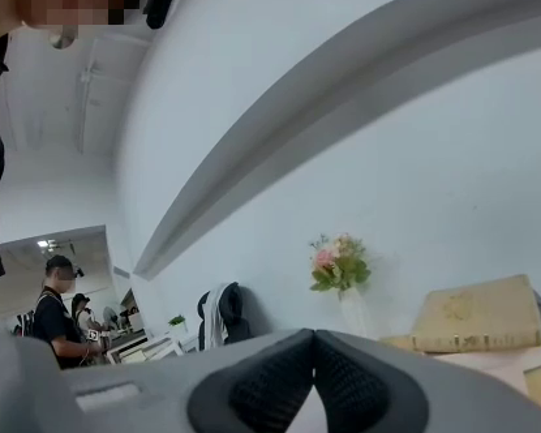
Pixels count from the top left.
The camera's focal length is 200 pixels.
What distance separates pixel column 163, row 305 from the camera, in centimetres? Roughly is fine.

203 cm

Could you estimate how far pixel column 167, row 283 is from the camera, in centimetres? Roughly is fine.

173 cm

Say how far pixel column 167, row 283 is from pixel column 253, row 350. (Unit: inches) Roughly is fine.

78 in

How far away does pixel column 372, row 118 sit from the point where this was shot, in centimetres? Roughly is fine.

46 cm

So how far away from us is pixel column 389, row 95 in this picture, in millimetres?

419 mm

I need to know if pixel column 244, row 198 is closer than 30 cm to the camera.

nope

